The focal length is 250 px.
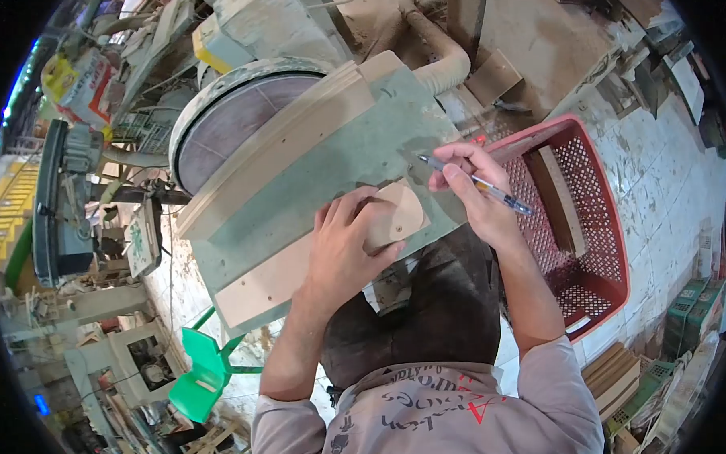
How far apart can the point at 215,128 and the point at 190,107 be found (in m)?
0.044

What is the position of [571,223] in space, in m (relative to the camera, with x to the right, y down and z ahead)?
(0.707, -0.014, 0.618)

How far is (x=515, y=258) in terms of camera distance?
9.48 inches

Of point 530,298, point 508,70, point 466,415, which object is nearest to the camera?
point 466,415

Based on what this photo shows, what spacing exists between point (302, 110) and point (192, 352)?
1190 millimetres

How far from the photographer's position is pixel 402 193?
0.295m

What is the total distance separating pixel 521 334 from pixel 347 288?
28.3 centimetres

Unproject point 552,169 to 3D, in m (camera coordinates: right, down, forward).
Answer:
(0.630, -0.195, 0.631)

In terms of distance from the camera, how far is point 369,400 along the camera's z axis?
0.954 feet

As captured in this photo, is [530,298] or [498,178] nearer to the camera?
[498,178]

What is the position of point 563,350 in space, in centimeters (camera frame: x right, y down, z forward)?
(28.9, 17.8, 23.3)

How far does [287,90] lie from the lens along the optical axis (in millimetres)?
255

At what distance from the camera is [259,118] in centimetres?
27.4

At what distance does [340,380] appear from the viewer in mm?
437

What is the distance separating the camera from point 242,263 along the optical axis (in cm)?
37.7

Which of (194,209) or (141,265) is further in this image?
(141,265)

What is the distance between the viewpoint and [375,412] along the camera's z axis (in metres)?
0.242

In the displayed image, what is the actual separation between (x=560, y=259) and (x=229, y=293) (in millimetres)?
1063

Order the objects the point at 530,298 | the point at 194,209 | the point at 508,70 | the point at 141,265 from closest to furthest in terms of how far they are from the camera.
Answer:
the point at 530,298 < the point at 194,209 < the point at 508,70 < the point at 141,265

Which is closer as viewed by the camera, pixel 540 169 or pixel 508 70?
pixel 508 70

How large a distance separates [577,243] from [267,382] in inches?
37.32

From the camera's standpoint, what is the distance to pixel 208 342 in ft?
2.683

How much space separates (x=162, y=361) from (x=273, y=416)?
6.203 feet
